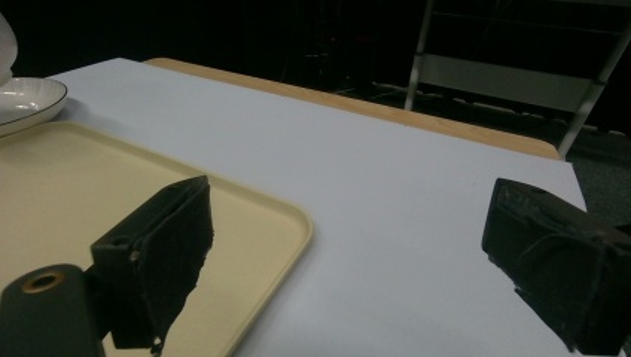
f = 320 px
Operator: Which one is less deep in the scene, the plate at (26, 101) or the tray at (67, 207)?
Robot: the tray
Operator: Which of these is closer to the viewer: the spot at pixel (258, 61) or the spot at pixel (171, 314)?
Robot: the spot at pixel (171, 314)
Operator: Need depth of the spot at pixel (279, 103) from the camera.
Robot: 19.6 inches
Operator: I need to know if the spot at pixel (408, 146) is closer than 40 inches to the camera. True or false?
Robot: true
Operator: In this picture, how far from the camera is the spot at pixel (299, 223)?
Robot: 11.1 inches
